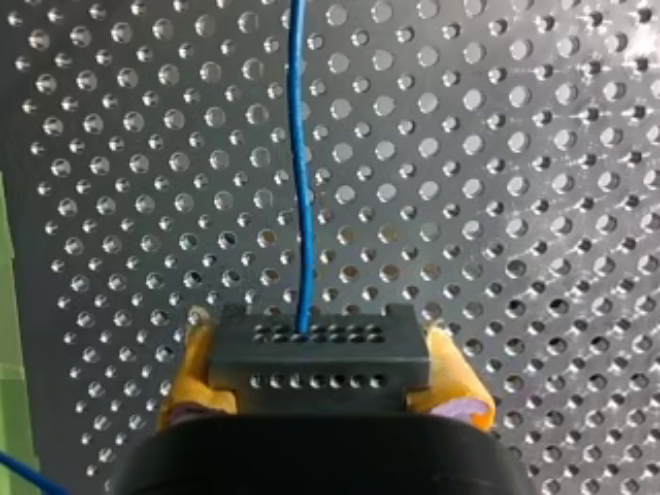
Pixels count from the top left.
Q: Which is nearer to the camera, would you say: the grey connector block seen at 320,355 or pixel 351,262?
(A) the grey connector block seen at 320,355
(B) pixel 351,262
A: A
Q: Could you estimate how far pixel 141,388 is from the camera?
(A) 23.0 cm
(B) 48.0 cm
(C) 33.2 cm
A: C
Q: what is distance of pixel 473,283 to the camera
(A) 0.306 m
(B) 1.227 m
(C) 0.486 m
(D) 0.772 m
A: A
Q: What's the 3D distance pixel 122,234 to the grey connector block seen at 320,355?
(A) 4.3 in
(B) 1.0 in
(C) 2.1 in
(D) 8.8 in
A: D
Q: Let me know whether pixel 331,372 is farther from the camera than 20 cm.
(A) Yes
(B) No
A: B
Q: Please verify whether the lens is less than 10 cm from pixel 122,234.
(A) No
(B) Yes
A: A
